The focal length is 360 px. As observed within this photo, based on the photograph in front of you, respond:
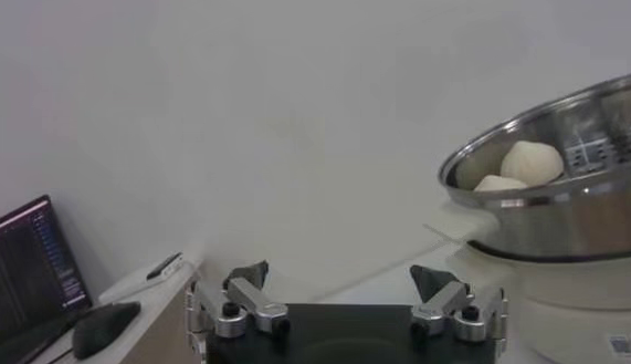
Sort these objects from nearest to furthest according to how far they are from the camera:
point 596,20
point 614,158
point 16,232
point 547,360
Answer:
1. point 547,360
2. point 614,158
3. point 596,20
4. point 16,232

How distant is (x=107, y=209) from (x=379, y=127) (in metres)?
0.58

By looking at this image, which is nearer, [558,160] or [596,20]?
[558,160]

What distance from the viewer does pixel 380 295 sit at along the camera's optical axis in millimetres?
674

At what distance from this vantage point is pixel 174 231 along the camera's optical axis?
76.1 cm

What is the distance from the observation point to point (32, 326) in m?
0.78

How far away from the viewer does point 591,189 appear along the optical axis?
27.4cm

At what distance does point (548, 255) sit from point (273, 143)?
1.667 ft

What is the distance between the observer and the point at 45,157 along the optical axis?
74.8cm

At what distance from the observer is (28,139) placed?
74.3cm

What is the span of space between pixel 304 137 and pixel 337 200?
140 mm

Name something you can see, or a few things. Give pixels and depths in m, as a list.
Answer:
- laptop [21,269]: 0.764 m

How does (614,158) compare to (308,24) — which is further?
(308,24)

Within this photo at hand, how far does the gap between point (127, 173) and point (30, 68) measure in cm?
26.7

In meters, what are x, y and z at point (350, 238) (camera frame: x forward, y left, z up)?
(0.739, -0.072, -0.114)

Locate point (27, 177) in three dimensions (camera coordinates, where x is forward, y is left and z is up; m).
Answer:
(0.760, 0.594, 0.009)

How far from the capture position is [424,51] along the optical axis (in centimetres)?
65.3

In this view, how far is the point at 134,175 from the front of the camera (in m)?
0.74
